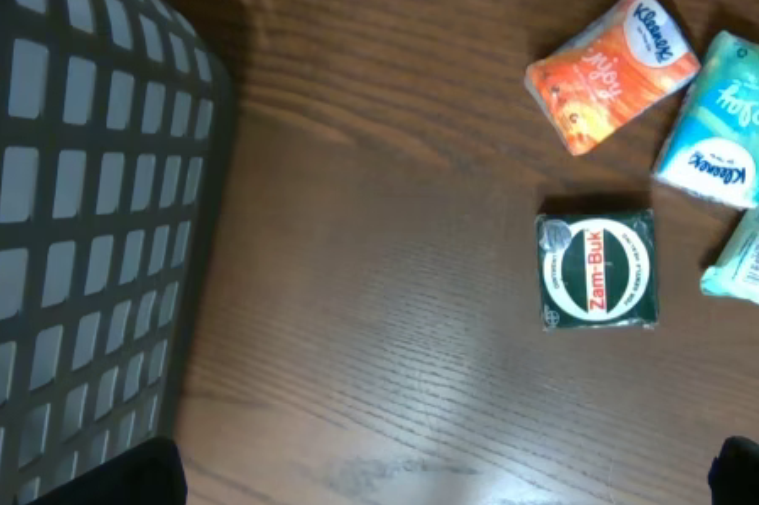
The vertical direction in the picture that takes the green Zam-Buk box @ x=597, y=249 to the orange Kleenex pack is up.
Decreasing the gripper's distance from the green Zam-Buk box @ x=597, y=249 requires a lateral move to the right.
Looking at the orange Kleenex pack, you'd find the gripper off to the left in this shot.
